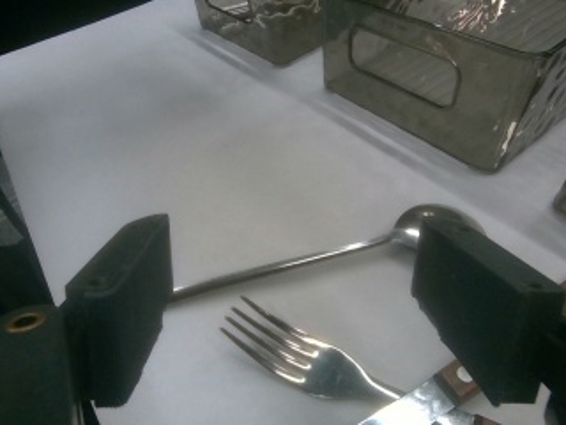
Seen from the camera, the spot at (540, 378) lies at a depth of 7.0 cm.
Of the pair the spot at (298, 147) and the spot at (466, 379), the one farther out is the spot at (298, 147).
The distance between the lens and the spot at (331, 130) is 28.3 cm.
